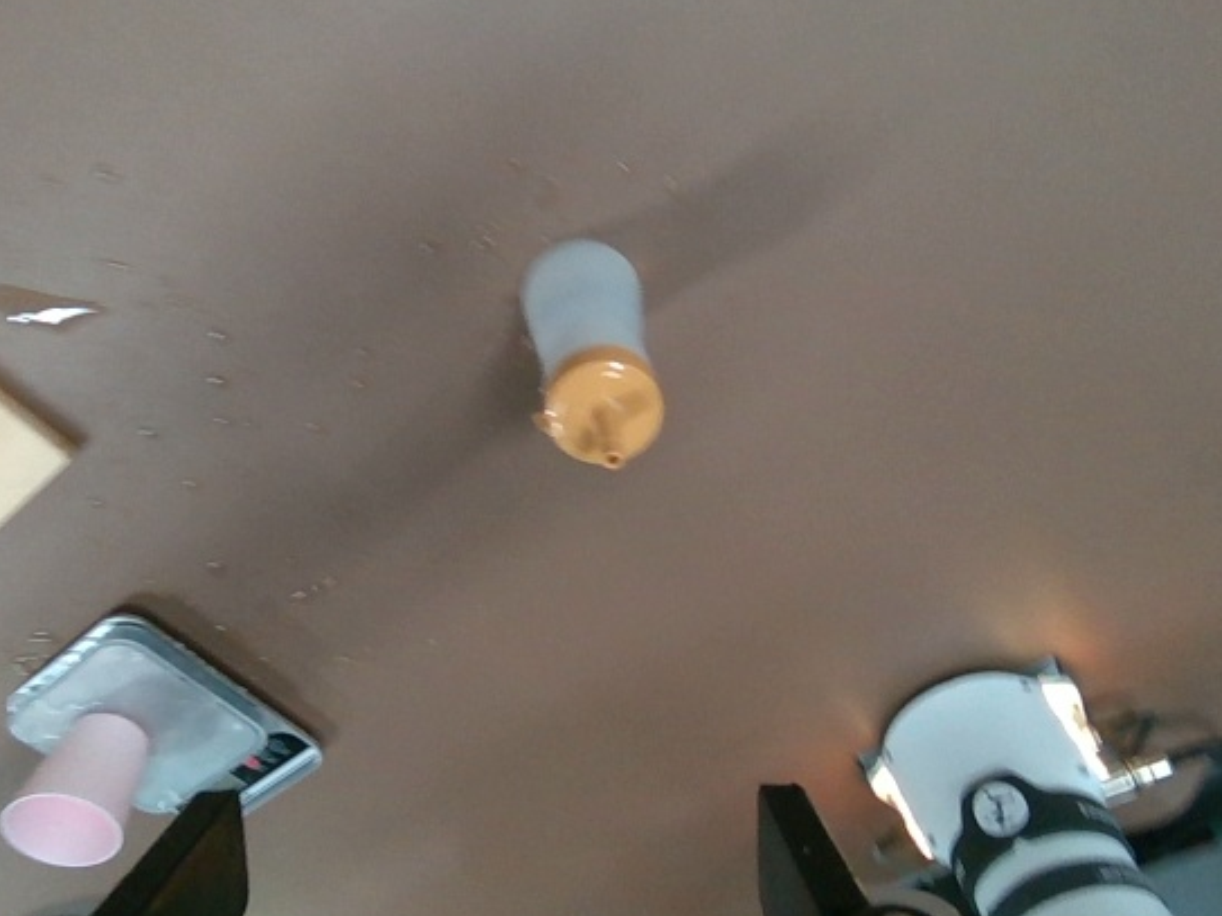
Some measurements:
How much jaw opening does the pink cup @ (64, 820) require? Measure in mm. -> Around 70 mm.
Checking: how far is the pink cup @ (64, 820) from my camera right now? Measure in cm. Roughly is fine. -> Around 57 cm.
